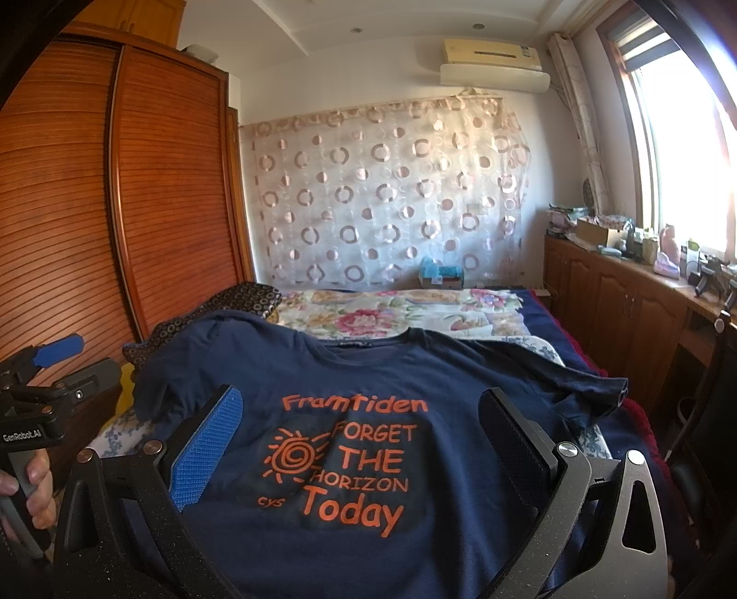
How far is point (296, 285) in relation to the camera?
7.932 feet

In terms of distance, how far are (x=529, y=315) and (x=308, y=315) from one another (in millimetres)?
1046

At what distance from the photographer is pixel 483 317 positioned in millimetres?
1163

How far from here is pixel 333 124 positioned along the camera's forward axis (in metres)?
1.882

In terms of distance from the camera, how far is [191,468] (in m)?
0.064

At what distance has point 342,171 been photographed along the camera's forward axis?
2008mm

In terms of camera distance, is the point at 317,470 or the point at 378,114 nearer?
the point at 317,470

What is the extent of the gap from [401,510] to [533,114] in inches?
98.62

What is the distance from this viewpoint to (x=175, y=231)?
946 mm

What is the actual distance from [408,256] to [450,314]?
1.010 meters

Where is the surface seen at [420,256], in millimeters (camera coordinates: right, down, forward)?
(452, -371, 2143)

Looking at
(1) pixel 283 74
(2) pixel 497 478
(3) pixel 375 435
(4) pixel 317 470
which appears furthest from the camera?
(1) pixel 283 74

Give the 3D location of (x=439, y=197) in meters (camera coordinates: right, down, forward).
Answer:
(0.580, -0.793, 1.958)

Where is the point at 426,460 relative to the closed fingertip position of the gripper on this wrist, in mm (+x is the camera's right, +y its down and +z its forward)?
(63, 117, 116)

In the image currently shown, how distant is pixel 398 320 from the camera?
1248mm

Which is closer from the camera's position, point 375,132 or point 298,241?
point 375,132

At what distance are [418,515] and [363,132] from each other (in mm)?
2242

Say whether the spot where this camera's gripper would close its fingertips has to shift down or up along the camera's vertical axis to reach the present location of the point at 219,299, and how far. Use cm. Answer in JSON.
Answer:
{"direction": "up", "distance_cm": 4.7}

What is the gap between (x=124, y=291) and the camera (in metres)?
0.714

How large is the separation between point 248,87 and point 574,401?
9.582 feet

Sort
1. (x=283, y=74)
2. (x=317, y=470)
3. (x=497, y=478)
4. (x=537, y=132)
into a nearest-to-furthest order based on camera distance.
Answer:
(x=497, y=478), (x=317, y=470), (x=537, y=132), (x=283, y=74)

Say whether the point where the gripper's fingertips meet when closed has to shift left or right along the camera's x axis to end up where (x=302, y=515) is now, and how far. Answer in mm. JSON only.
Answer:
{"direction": "left", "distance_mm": 53}

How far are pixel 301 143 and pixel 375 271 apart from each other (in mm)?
1212

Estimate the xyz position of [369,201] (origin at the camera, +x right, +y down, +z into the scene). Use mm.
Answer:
(57, -784, 2061)

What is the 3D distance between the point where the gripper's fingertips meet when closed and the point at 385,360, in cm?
31.1

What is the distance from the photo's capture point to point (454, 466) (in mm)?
225

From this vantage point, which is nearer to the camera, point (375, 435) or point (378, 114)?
point (375, 435)
